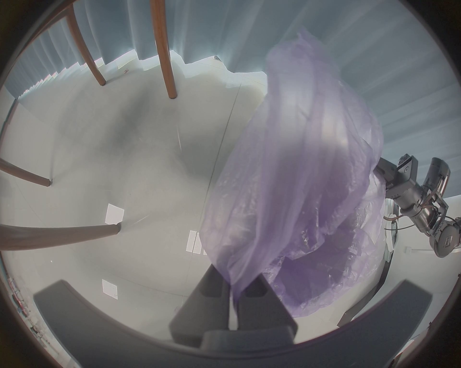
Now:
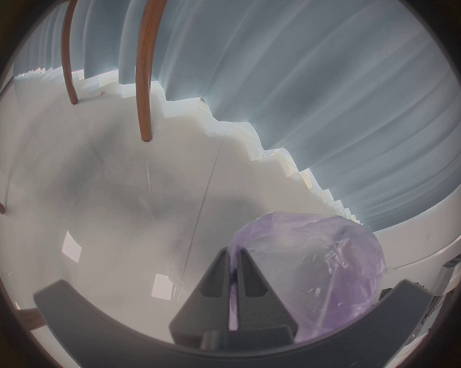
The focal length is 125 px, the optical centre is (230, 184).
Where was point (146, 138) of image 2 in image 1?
[173, 96]
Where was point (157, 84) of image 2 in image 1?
[174, 53]
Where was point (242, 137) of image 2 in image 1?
[258, 86]
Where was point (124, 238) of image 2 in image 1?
[163, 167]
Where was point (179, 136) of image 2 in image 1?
[200, 90]
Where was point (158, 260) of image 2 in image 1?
[188, 182]
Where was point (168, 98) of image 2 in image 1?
[186, 61]
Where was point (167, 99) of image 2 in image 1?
[185, 62]
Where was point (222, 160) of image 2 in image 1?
[239, 106]
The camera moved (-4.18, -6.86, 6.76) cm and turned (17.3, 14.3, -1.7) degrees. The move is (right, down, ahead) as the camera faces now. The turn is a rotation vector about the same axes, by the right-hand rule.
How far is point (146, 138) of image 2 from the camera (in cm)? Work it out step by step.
Same point in image 1: (173, 96)
Lens distortion: too large to triangulate
Depth by eye ≈ 26.1 cm
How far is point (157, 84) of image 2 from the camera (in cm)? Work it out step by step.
Same point in image 1: (174, 53)
Lens distortion: too large to triangulate
Depth by eye ≈ 36.5 cm
